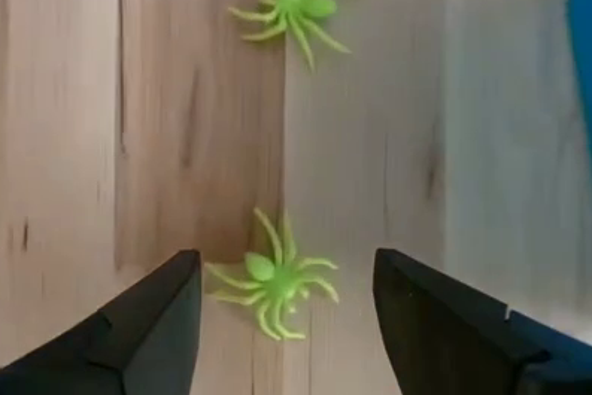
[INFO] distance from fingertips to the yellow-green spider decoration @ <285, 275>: 0.6 in
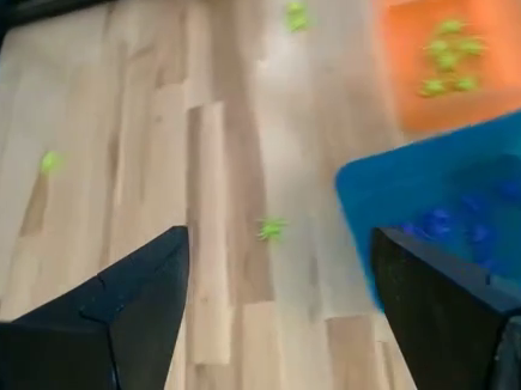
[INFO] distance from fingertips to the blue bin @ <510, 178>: 12.7 in
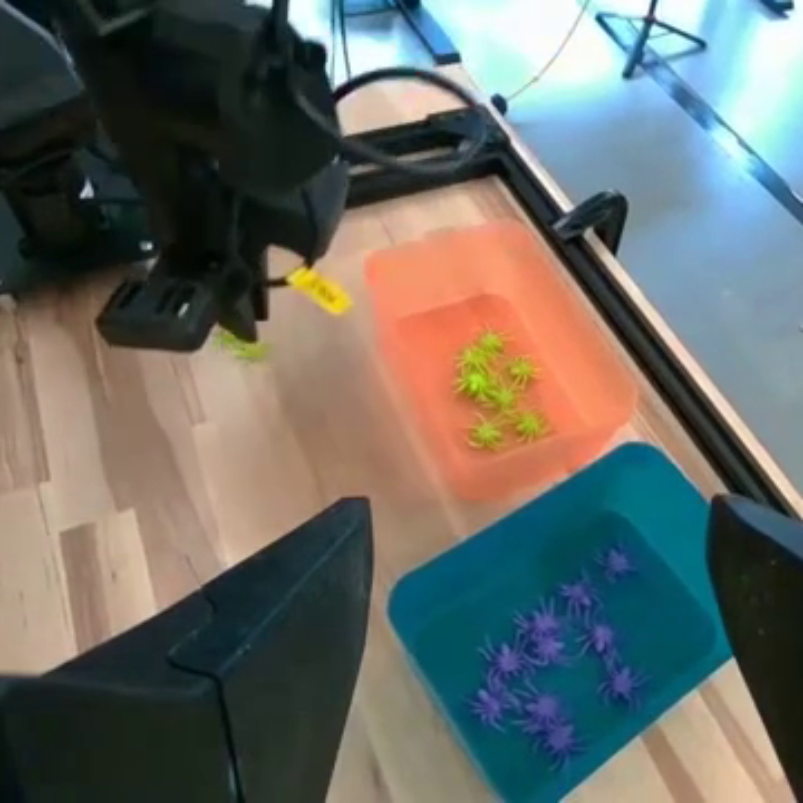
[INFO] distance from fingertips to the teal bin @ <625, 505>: 14.5 in
